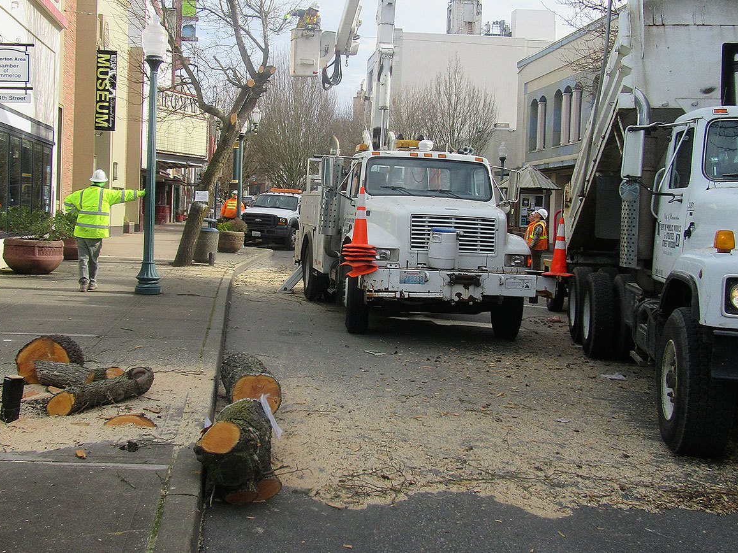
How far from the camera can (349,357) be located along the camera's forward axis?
916 centimetres

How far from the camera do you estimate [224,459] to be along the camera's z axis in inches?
178

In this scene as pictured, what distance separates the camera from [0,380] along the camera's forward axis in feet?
21.3

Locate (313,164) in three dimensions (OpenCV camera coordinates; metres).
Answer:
(-1.02, -2.07, 15.44)

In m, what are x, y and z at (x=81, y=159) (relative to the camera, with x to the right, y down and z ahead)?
(-9.29, -3.78, 27.12)

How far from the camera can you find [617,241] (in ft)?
33.5

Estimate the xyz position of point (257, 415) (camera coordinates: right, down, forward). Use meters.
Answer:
(-0.68, 0.84, 5.09)

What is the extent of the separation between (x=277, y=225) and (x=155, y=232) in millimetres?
6650

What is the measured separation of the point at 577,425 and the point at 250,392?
2.58m

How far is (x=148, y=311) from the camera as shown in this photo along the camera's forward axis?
1072cm

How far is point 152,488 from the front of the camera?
445 centimetres

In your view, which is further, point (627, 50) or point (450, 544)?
point (627, 50)

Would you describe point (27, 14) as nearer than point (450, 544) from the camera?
No

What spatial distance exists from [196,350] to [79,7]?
827 inches

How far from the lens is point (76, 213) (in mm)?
12423

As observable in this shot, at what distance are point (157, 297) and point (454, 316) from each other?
449cm

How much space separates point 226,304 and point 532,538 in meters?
8.31

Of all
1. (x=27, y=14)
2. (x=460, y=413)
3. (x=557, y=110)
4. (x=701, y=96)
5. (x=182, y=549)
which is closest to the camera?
(x=182, y=549)

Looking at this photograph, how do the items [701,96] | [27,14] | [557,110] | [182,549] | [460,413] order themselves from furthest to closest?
[557,110] → [27,14] → [701,96] → [460,413] → [182,549]

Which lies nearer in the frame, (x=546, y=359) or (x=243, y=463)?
(x=243, y=463)

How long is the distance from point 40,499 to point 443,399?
385cm

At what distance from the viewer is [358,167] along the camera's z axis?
11609 millimetres

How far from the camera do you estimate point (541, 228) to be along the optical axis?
16.9 metres
